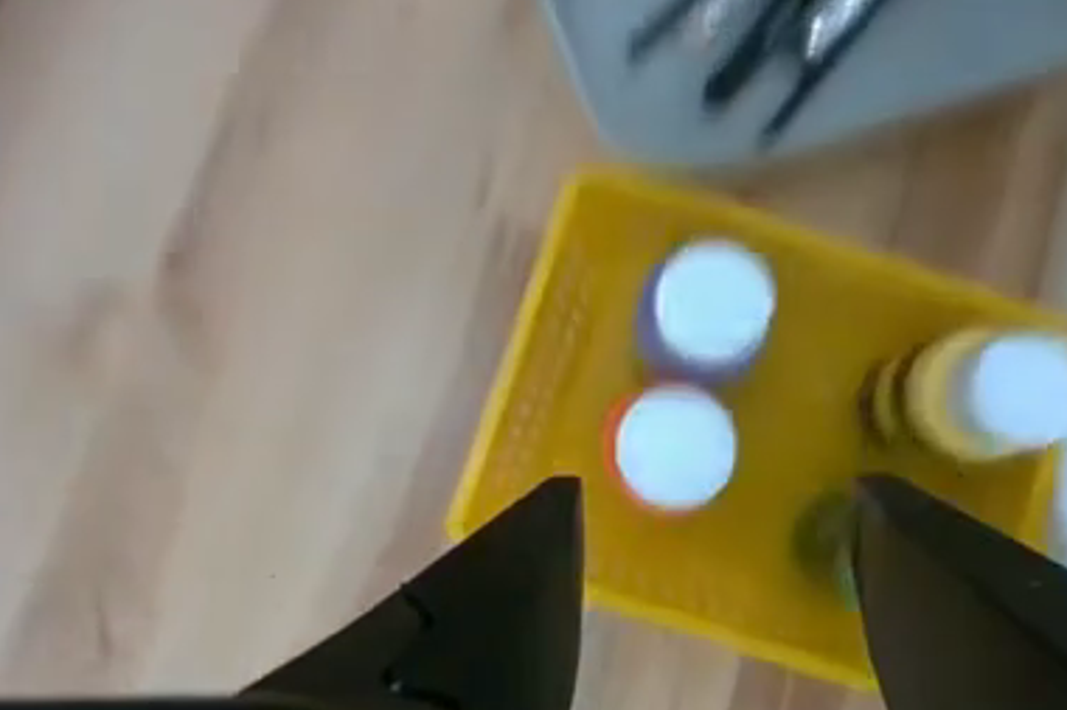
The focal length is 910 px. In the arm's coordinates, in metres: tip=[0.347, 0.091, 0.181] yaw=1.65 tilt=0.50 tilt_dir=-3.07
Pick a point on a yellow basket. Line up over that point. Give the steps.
Yellow basket: pixel (694, 573)
Spot straight below the gripper: (696, 510)
Offset right in the picture ≈ 0.003 m
Offset up in the picture ≈ -0.021 m
Picture right, in the arm's axes = (cos(yaw), sin(yaw)) = (cos(1.65), sin(1.65)) = (-0.079, 0.997)
Picture up, in the arm's axes = (-sin(yaw), cos(yaw)) = (-0.997, -0.079)
Move = offset right × picture right + offset up × picture up = 0.003 × (-0.079, 0.997) + (-0.021) × (-0.997, -0.079) = (0.021, 0.005) m
Goal = tip + move = (0.347, 0.091) + (0.021, 0.005) = (0.368, 0.096) m
Distance to move = √(0.021² + 0.005²) = 0.022 m
Lined up before the move (within 0.02 m)? 0.022 ≥ 0.02, so no
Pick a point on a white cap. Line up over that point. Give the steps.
White cap: pixel (678, 433)
Spot straight below the gripper: (696, 510)
Offset right in the picture ≈ -0.005 m
Offset up in the picture ≈ 0.017 m
Picture right, in the arm's axes = (cos(yaw), sin(yaw)) = (cos(1.65), sin(1.65)) = (-0.079, 0.997)
Picture up, in the arm's axes = (-sin(yaw), cos(yaw)) = (-0.997, -0.079)
Move = offset right × picture right + offset up × picture up = -0.005 × (-0.079, 0.997) + 0.017 × (-0.997, -0.079) = (-0.017, -0.006) m
Goal = tip + move = (0.347, 0.091) + (-0.017, -0.006) = (0.330, 0.085) m
Distance to move = √((-0.017)² + (-0.006)²) = 0.018 m
Lined up before the move (within 0.02 m)? 0.018 < 0.02, so yes
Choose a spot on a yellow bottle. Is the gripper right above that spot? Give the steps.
Yellow bottle: pixel (984, 391)
Spot straight below the gripper: (696, 510)
Offset right in the picture ≈ 0.065 m
Offset up in the picture ≈ 0.026 m
Picture right, in the arm's axes = (cos(yaw), sin(yaw)) = (cos(1.65), sin(1.65)) = (-0.079, 0.997)
Picture up, in the arm's axes = (-sin(yaw), cos(yaw)) = (-0.997, -0.079)
Move = offset right × picture right + offset up × picture up = 0.065 × (-0.079, 0.997) + 0.026 × (-0.997, -0.079) = (-0.031, 0.063) m
Goal = tip + move = (0.347, 0.091) + (-0.031, 0.063) = (0.316, 0.154) m
Distance to move = √((-0.031)² + 0.063²) = 0.070 m
Lined up (within 0.02 m)? 0.070 ≥ 0.02, so no
